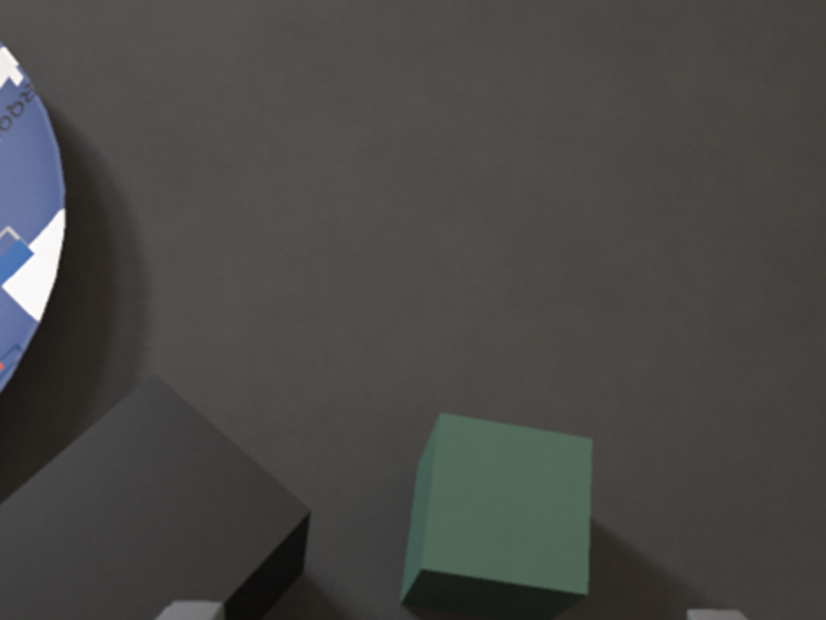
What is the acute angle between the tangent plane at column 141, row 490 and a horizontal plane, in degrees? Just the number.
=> 0
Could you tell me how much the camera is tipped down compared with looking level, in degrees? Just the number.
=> 59
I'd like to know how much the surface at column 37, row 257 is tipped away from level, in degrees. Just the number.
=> 35
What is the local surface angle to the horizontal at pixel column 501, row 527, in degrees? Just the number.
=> 0
